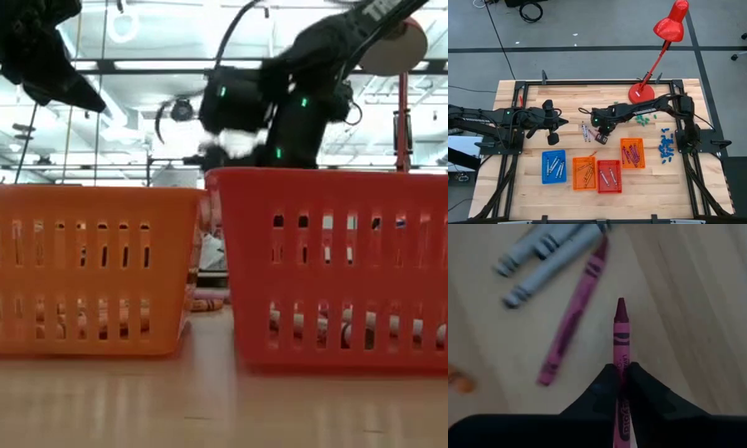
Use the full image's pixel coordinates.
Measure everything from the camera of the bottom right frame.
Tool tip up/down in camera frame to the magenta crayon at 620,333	up
